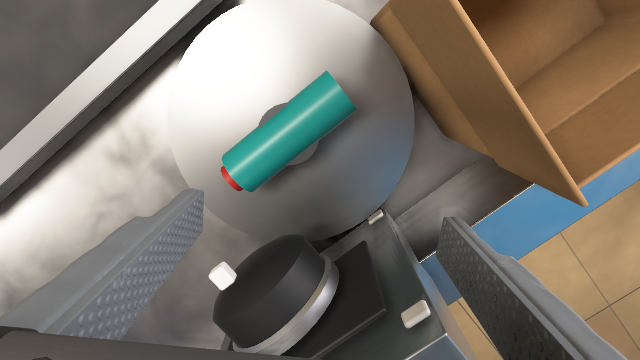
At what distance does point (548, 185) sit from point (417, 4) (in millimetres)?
119

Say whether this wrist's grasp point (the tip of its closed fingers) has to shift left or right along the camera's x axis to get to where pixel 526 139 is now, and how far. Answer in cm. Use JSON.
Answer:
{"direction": "right", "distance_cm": 10.1}

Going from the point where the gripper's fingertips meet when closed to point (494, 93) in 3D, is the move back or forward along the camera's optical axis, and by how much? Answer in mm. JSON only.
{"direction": "back", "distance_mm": 23}

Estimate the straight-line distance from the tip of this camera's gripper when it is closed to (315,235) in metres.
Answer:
0.160

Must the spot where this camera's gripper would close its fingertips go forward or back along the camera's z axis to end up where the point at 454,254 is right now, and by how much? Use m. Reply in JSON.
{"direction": "back", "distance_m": 0.021}

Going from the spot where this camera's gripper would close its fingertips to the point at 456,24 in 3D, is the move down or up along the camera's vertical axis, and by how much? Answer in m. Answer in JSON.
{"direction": "up", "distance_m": 0.093}

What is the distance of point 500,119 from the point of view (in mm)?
201

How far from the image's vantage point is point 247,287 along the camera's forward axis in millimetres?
257

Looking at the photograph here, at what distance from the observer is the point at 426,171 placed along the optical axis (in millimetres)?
393

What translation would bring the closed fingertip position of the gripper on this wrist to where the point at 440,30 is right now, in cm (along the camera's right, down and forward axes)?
(5.9, -9.9, -1.7)

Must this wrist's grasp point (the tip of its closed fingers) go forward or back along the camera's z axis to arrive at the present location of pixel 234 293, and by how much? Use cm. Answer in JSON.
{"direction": "forward", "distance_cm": 5.5}

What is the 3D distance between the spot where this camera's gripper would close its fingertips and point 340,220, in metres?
0.155

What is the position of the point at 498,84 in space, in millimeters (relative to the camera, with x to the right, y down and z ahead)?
(81, -43, 173)

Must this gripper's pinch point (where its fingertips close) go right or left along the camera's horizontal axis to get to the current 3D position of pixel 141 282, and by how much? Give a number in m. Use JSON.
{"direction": "left", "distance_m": 0.063}

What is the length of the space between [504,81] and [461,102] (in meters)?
0.077

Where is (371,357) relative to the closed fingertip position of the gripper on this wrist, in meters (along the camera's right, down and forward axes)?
(0.027, 0.074, 0.002)

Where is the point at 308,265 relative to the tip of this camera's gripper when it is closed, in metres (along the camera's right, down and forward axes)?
(-0.010, 0.036, 0.061)

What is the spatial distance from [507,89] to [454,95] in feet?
0.260

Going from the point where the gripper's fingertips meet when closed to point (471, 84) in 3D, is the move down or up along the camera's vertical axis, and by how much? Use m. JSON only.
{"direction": "up", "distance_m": 0.075}

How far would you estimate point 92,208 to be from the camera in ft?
1.317
